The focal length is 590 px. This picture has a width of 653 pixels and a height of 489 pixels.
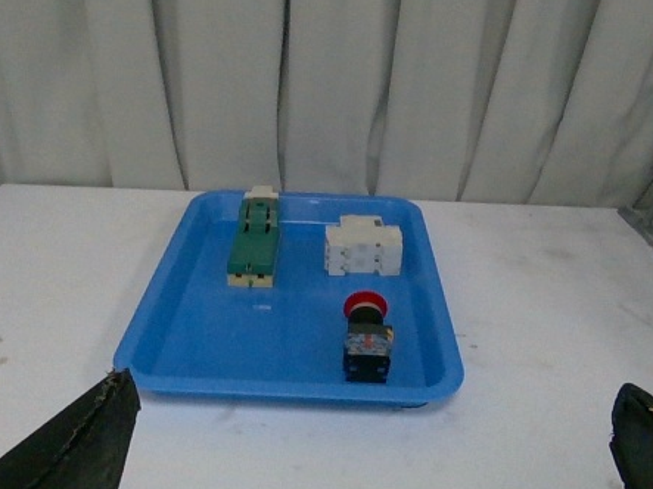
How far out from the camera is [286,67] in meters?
0.657

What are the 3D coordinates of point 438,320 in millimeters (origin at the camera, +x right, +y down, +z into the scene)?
(94, 64, 499)

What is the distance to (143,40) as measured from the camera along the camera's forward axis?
629mm

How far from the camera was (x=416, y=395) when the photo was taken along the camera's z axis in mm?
421

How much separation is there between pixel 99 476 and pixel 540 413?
427 mm

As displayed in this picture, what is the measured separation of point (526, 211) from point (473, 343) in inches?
11.61

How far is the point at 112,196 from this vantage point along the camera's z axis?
2.447ft

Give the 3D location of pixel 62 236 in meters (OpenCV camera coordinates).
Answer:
(-0.297, -0.009, 0.653)

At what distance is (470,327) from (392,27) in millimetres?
326

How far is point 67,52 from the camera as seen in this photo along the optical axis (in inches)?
25.27

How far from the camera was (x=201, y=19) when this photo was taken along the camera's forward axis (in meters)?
0.617

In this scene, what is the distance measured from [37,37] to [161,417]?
0.451m

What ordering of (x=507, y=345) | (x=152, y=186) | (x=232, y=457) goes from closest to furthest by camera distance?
1. (x=232, y=457)
2. (x=507, y=345)
3. (x=152, y=186)

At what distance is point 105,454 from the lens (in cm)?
8.6

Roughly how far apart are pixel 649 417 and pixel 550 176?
0.683m

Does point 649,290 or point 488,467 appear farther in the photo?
point 649,290

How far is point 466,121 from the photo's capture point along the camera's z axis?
0.688 m

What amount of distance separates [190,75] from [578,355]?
1.594ft

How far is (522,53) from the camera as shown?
64.2 centimetres

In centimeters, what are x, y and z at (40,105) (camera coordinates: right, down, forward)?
(-33.2, -16.2, 67.4)

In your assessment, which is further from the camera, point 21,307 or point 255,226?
point 255,226

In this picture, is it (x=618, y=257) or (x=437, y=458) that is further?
(x=618, y=257)

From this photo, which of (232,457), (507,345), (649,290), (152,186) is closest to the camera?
(232,457)
